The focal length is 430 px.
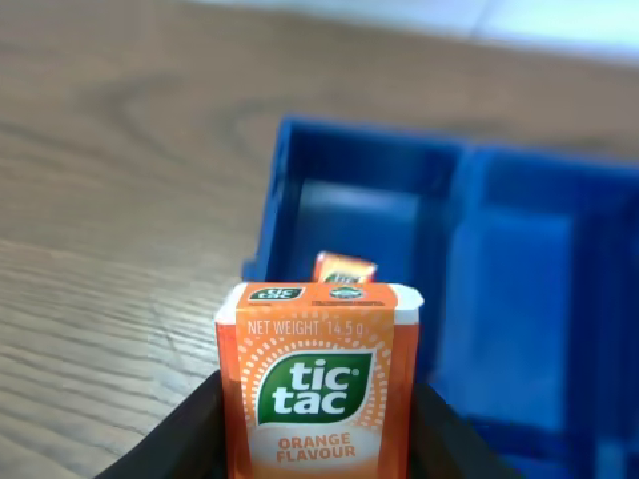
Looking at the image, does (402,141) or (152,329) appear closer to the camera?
(402,141)

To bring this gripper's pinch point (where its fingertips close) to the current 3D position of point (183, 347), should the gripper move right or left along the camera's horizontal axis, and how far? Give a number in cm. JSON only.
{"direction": "left", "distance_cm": 8.9}

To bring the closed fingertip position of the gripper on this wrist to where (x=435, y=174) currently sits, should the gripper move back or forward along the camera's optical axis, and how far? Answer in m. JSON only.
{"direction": "forward", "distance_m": 0.169}

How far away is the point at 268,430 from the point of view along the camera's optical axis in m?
0.081

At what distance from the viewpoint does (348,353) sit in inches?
3.09

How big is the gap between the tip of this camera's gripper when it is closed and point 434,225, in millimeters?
215

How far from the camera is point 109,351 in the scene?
28.4cm

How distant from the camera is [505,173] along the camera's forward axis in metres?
0.248

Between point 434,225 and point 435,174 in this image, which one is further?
point 434,225

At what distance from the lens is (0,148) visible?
0.313m

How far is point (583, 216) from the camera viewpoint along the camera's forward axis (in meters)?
0.289

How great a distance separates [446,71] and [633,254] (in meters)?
0.181

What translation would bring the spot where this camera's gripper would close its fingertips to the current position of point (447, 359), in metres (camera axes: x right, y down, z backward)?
(0.084, 0.041, -0.180)

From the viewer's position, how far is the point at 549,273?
0.295 m

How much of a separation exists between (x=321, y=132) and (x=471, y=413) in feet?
0.646

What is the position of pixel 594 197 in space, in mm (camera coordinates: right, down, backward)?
(166, -25, -263)

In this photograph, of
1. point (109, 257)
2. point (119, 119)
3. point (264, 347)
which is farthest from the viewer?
point (119, 119)

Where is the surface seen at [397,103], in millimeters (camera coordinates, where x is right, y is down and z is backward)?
(59, -103, -327)

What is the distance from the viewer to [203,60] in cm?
33.1

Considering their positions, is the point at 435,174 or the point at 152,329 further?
the point at 152,329

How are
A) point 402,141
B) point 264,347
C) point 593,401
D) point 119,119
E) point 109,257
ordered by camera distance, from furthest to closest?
point 119,119 > point 109,257 > point 593,401 > point 402,141 > point 264,347

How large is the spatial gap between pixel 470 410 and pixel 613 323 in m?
0.099

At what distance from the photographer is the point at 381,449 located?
82 millimetres

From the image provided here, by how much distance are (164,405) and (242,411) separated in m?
0.228

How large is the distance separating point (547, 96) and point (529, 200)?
10.9 cm

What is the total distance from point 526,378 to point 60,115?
14.94 inches

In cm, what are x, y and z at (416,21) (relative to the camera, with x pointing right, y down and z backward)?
(7.6, -17.2, -34.2)
